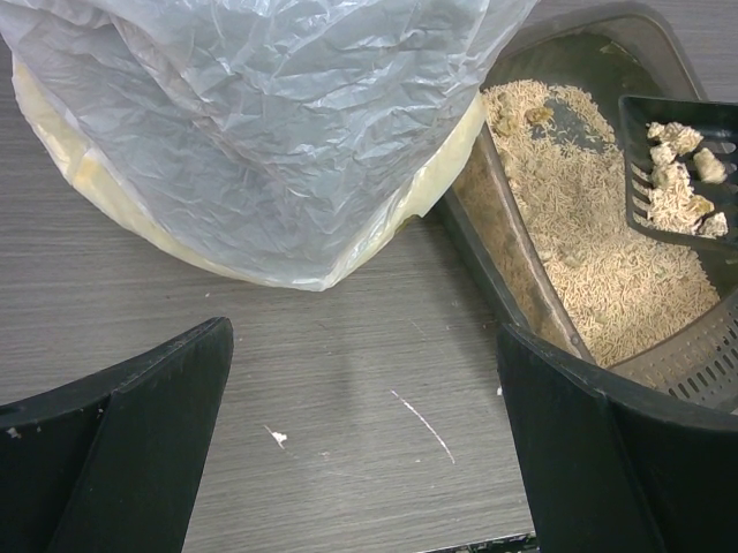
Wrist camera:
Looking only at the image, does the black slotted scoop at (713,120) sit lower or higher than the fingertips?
higher
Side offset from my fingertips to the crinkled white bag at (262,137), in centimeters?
left 3.3
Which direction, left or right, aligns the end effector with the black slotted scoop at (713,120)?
right
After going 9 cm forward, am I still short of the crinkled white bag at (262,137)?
no
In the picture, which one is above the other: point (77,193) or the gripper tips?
point (77,193)
